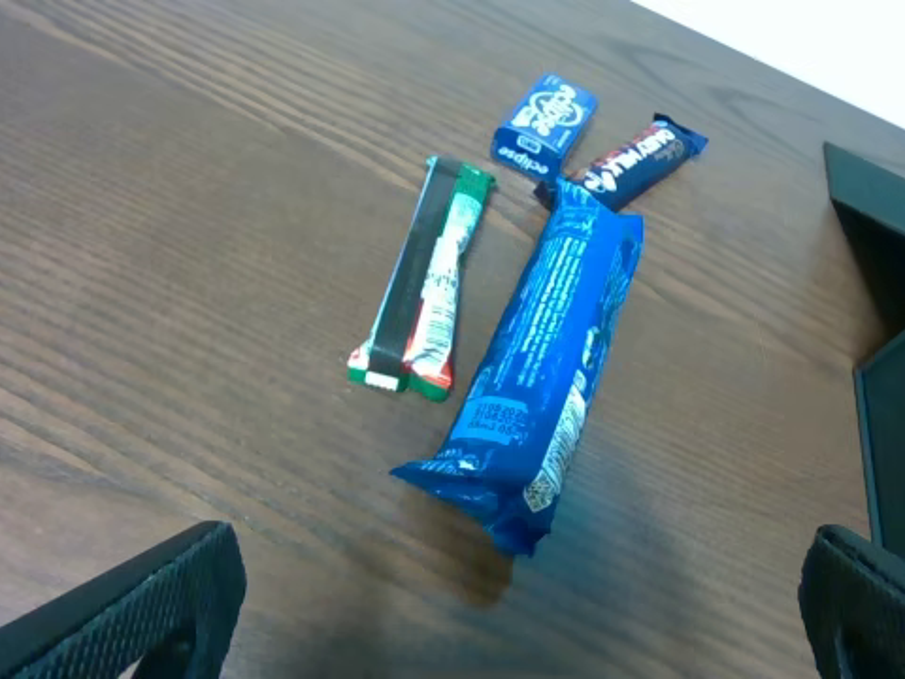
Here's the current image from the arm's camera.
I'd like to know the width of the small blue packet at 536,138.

Close to 3.9 cm.

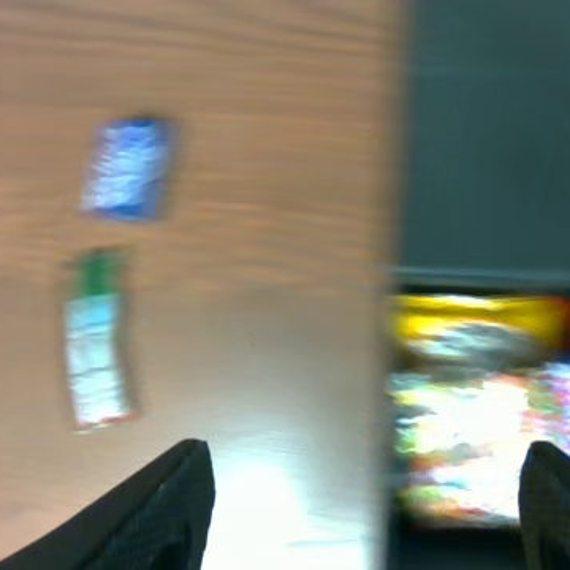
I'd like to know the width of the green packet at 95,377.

Close to 4.6 cm.

